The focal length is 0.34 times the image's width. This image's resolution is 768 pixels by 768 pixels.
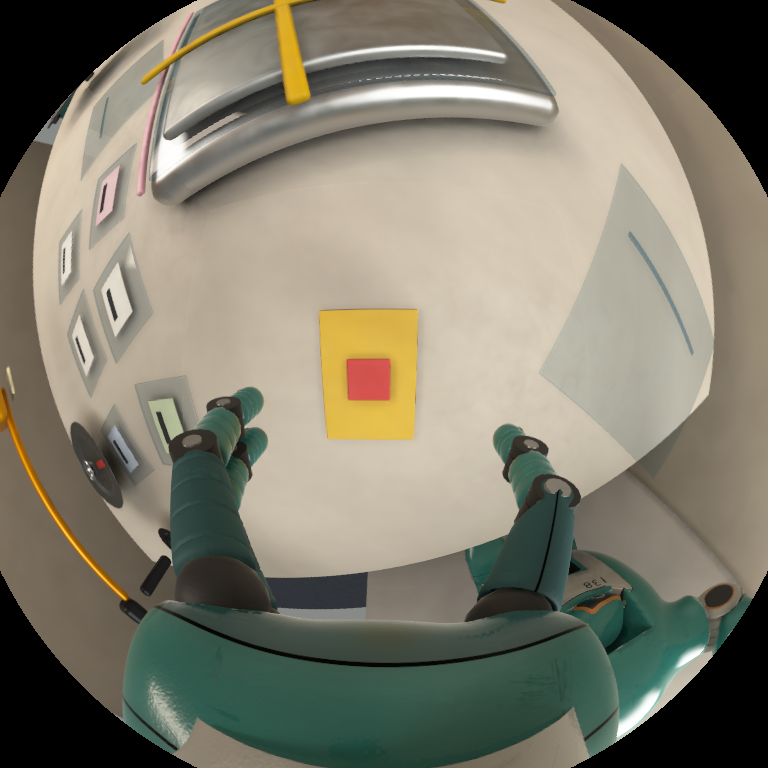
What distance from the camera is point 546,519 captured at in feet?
0.185

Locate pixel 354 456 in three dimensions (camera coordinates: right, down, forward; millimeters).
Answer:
(-32, 78, 269)

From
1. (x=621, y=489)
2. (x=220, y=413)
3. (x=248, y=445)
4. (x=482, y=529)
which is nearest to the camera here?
(x=220, y=413)

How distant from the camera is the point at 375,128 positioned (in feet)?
0.547

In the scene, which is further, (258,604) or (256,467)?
(256,467)

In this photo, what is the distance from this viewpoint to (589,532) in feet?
2.069

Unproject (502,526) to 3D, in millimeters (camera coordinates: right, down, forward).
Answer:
(174, 209, 310)

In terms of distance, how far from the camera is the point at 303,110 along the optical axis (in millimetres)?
121

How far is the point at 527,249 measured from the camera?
8.06 inches

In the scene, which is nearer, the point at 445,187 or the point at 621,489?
the point at 445,187

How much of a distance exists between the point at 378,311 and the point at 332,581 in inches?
74.28

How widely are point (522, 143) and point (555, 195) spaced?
0.071 metres

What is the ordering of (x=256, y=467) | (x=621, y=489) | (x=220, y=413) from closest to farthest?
(x=220, y=413), (x=256, y=467), (x=621, y=489)

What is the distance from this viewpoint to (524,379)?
9.62 inches

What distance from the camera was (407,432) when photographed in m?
0.257

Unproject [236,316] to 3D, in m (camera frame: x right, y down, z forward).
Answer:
(-0.148, -0.068, 0.224)

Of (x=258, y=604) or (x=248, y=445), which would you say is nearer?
(x=258, y=604)

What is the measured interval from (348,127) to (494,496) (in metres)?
0.446

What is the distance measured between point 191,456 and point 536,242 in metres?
0.303

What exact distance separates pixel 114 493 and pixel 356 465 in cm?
48.7

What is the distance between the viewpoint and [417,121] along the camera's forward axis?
0.163m

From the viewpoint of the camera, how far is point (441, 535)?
12.22 inches

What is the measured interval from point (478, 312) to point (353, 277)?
120 millimetres
